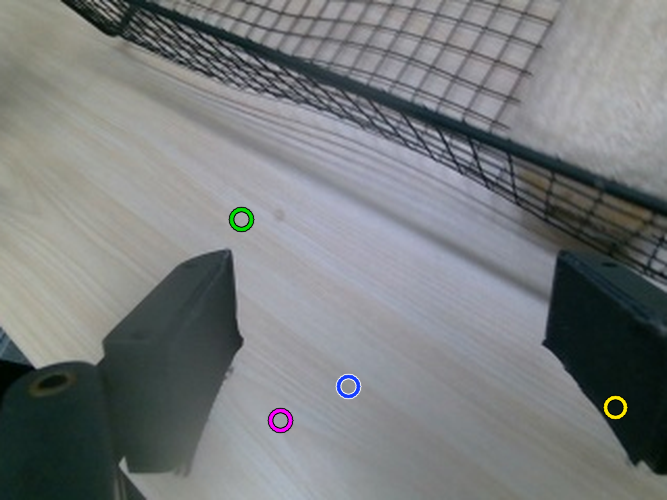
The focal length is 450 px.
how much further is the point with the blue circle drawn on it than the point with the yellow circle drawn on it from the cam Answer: The point with the blue circle drawn on it is farther by 117 mm.
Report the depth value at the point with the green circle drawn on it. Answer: Depth: 235 mm.
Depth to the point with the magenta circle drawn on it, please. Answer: Maybe 203 mm.
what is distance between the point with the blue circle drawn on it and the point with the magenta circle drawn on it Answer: It's about 36 mm.
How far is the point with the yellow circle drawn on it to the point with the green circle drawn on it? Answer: About 191 mm apart.
